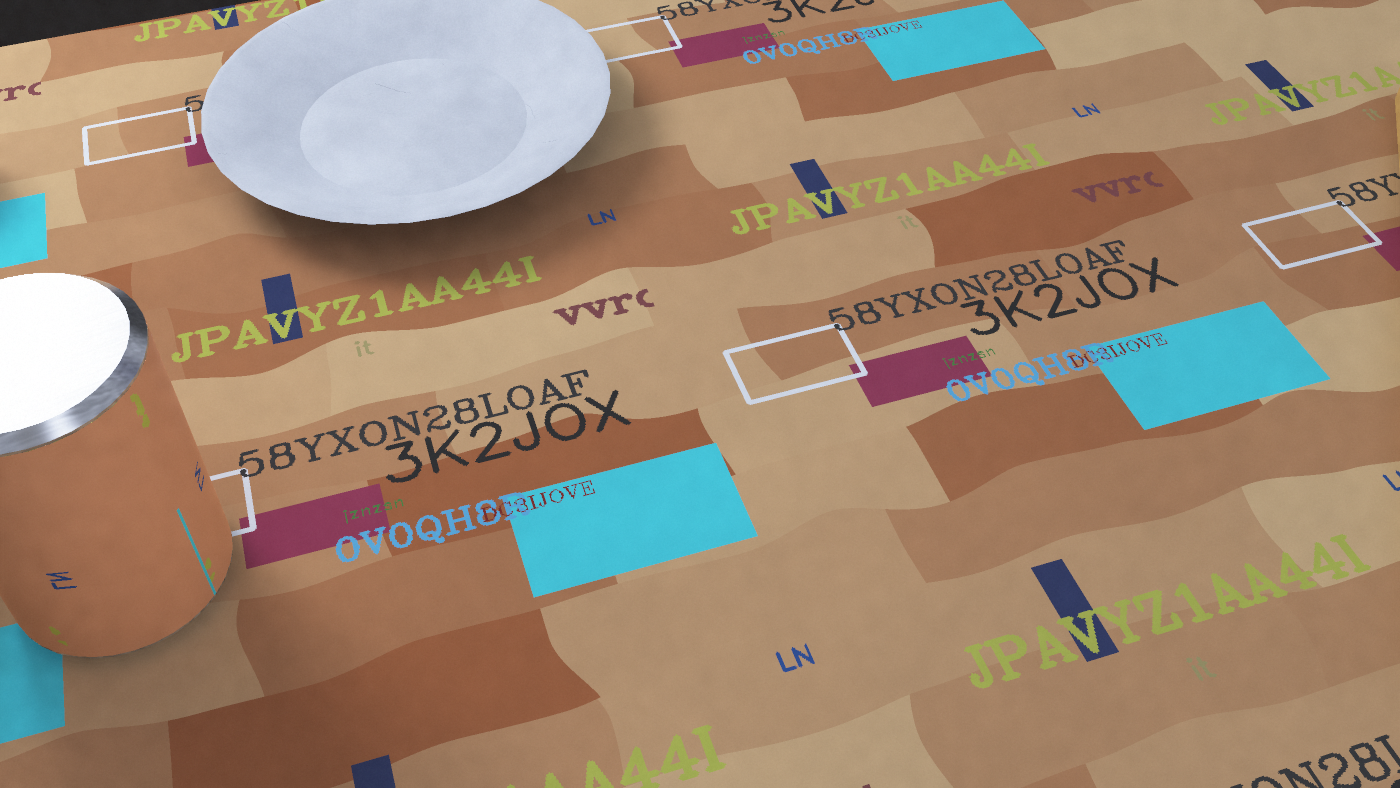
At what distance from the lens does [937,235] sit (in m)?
0.616

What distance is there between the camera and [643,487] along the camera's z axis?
524mm

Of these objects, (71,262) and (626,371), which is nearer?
(626,371)

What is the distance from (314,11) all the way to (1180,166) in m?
0.412

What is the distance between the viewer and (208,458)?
1.758 ft

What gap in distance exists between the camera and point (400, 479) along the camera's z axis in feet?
1.733

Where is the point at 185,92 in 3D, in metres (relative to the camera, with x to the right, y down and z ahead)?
(-0.245, -0.144, 0.691)

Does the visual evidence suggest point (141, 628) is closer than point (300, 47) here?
Yes

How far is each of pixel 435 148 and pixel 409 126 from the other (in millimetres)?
22

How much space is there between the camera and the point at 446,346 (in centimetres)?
57.4

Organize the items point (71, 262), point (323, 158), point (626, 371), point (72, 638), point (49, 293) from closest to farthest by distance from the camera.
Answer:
point (49, 293) < point (72, 638) < point (626, 371) < point (71, 262) < point (323, 158)

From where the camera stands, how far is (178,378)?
0.564 metres

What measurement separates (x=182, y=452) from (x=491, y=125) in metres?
0.263

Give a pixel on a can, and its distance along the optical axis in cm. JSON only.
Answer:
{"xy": [98, 475], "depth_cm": 41.9}

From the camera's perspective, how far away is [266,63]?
67.9 cm

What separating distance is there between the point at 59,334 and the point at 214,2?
1.978 feet

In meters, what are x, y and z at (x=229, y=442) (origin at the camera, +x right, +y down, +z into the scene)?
(-0.176, 0.018, 0.541)

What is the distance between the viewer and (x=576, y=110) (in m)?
0.653
